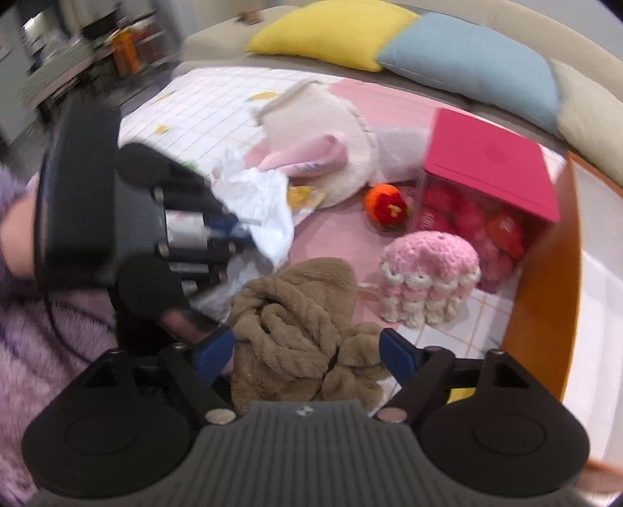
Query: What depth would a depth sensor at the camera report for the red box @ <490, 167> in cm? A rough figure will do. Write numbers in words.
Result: Eighteen centimetres.
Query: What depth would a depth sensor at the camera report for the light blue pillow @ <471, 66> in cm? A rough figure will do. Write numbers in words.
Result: Forty-one centimetres.
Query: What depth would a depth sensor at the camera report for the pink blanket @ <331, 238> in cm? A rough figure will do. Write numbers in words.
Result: Thirty centimetres.
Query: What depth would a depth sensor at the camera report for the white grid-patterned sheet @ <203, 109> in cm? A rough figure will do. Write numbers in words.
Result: Fifty-two centimetres.
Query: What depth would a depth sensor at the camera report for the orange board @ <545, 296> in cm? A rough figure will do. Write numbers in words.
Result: Seventeen centimetres.
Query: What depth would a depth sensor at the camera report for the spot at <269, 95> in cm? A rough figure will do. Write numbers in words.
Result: Fifty-one centimetres.
